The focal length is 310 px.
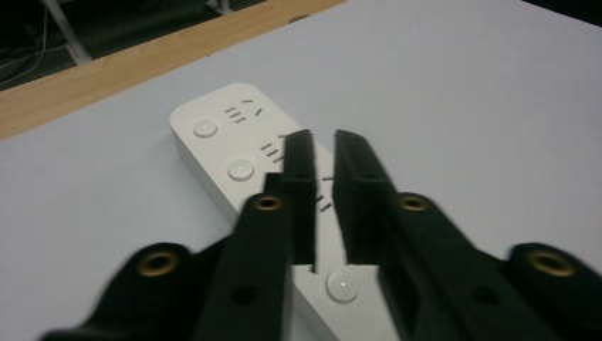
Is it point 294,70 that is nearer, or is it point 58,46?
point 294,70

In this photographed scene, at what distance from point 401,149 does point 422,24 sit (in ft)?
0.707

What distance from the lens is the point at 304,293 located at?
13.6 cm

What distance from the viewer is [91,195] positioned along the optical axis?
20.0 centimetres

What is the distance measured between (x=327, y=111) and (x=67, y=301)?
0.214 m

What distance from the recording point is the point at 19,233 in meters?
0.182

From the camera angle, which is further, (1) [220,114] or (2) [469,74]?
(2) [469,74]

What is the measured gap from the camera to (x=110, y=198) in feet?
0.654

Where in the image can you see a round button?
(341, 284)

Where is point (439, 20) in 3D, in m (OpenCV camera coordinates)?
(0.171, -0.183, 0.374)

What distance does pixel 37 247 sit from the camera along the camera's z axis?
17.7cm

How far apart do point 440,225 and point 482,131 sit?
22.5 centimetres

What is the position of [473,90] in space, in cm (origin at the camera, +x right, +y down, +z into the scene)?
(16.4, -7.5, 28.8)

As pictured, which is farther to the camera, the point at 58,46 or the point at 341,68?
the point at 58,46

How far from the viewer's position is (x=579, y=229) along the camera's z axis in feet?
0.651

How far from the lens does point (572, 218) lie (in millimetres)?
204

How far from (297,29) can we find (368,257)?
32.7cm

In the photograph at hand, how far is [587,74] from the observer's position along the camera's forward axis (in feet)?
1.014
